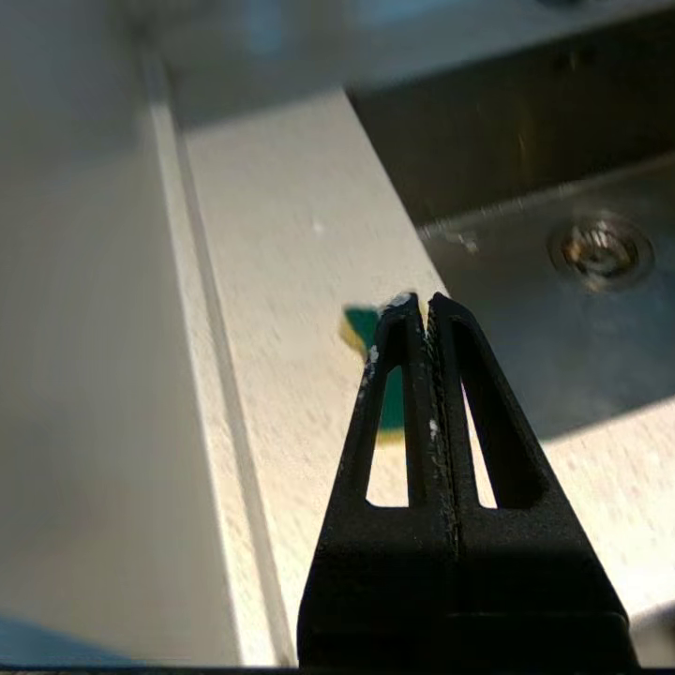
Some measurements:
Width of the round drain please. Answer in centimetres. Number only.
10.0
